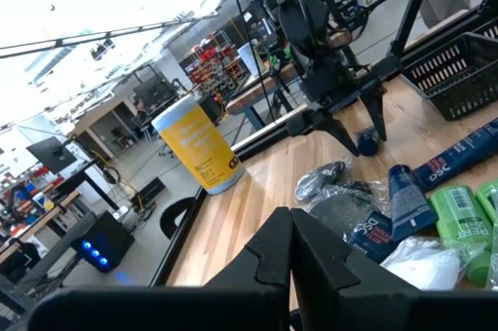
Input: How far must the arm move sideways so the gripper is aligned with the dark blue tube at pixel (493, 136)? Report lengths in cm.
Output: 22.5 cm to the right
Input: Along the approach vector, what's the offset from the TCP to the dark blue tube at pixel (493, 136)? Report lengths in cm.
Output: 21.9 cm
